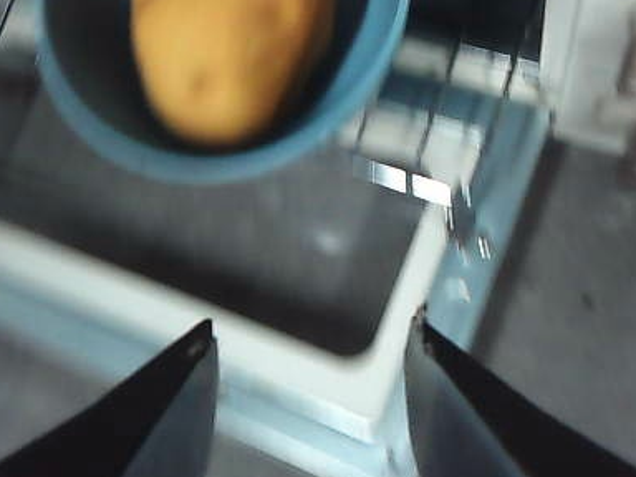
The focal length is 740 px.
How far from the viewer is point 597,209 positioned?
0.316 m

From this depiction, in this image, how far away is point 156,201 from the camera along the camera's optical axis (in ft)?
1.201

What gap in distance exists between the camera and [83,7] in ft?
0.819

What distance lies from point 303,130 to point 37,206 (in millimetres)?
215

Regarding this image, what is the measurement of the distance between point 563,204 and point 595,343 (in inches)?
2.32

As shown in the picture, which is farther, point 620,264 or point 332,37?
point 620,264

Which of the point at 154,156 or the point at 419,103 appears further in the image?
the point at 419,103

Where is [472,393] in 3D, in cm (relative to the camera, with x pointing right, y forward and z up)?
(2.1, 10.4, -2.1)

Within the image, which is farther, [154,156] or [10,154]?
[10,154]

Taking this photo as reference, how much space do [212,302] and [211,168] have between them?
0.143 metres

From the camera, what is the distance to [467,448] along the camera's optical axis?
9.9 cm

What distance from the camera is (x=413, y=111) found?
306 millimetres

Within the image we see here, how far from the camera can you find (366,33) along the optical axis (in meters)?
0.230

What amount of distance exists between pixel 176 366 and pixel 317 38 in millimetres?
148

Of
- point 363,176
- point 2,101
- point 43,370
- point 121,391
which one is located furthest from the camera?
point 2,101

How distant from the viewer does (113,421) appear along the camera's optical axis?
0.094 metres

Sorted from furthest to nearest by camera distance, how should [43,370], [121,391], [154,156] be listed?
[43,370]
[154,156]
[121,391]

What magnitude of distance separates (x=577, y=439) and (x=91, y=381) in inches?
12.16

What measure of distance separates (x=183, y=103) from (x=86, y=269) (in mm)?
133

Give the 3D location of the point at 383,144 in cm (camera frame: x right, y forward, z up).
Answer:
(2.8, 32.0, 4.0)

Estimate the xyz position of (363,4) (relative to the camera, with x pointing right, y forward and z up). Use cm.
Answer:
(1.5, 23.4, 7.5)

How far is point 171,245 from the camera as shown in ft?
1.186

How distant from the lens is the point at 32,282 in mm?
335
